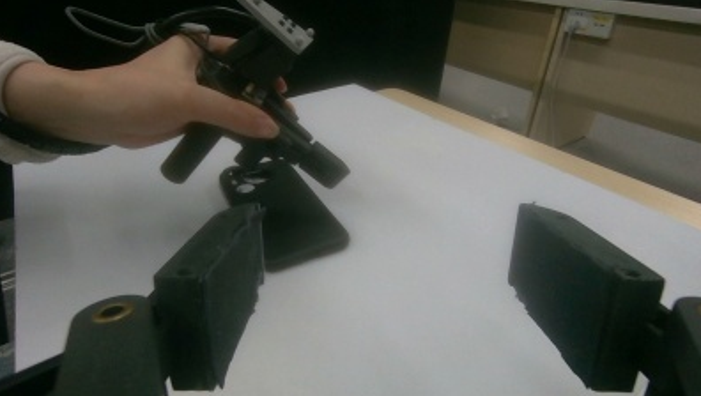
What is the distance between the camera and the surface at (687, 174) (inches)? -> ~68.5 in.
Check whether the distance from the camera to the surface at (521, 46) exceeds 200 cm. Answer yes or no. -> No.
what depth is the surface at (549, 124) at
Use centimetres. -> ~171.9 cm.
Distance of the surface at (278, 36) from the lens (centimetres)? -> ~25.4 cm.
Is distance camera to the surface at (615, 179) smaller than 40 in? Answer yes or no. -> Yes.
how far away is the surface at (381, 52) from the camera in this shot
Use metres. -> ~1.381 m.
